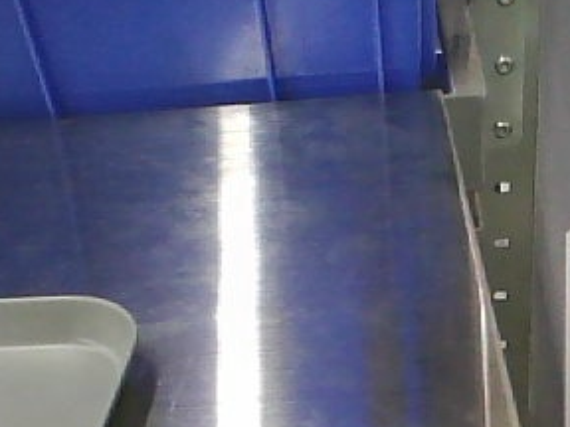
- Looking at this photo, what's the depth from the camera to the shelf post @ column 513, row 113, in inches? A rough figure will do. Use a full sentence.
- From the viewpoint of this photo, the shelf post @ column 513, row 113 is 28 inches away.
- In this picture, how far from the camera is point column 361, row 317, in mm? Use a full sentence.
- The estimated depth of point column 361, row 317 from the camera is 373 millimeters.
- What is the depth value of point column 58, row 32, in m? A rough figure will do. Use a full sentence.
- The camera is separated from point column 58, row 32 by 0.58 meters.
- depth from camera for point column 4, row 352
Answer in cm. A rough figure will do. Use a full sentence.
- Looking through the camera, point column 4, row 352 is about 38 centimeters away.
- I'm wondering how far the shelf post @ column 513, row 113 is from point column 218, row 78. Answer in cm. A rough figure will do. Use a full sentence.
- Taking depth into account, point column 218, row 78 and the shelf post @ column 513, row 113 are 24 centimeters apart.
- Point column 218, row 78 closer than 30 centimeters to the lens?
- no
